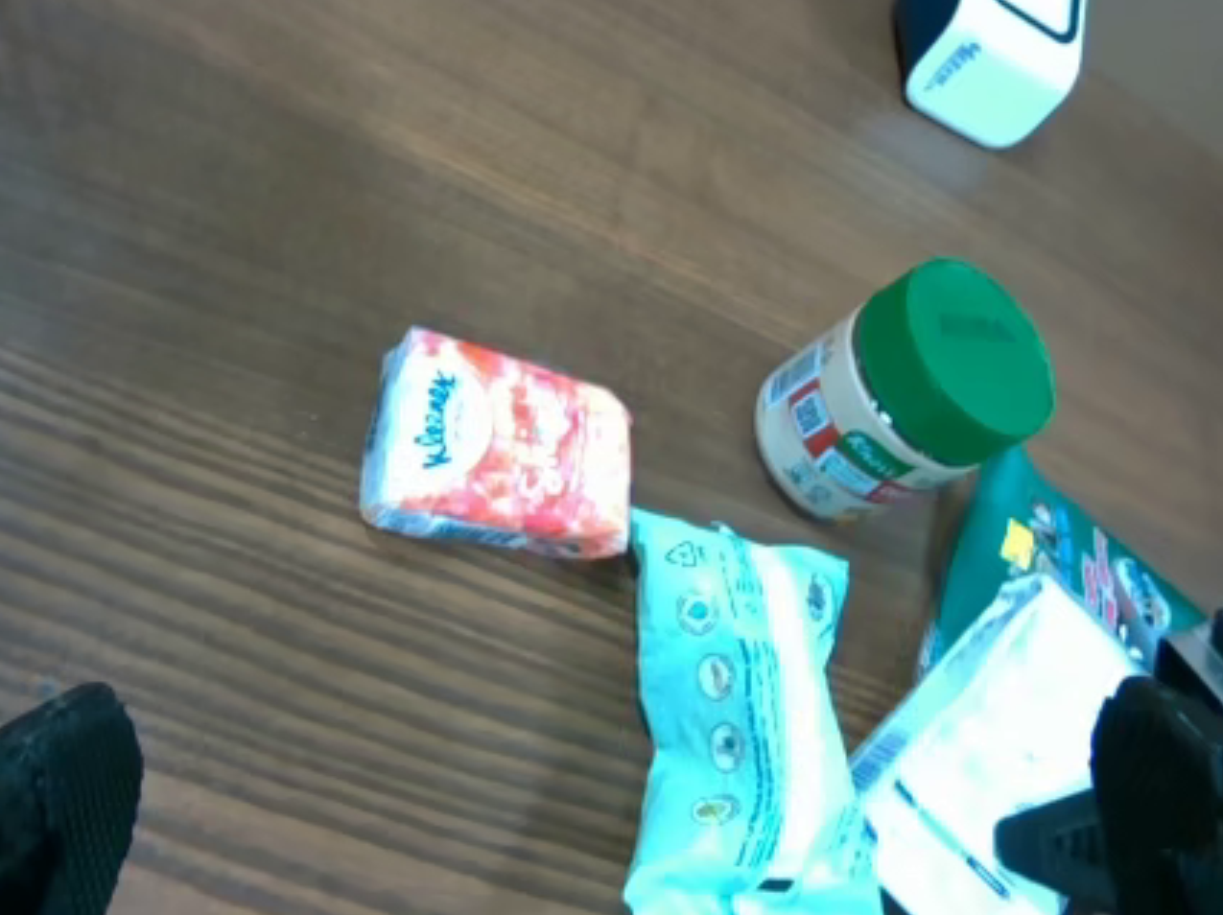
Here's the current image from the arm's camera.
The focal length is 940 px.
<question>Measured from the light teal packet, is the green-lidded jar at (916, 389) up or down in the camera frame?</question>
<answer>up</answer>
<question>Which lateral direction should the green-lidded jar be displaced in so that it is horizontally centred in the frame, the camera remaining stationary?</question>
<answer>left</answer>
<question>is the green-lidded jar more than 35 millimeters across
Write 1 for yes and 0 for no.</question>
<answer>1</answer>
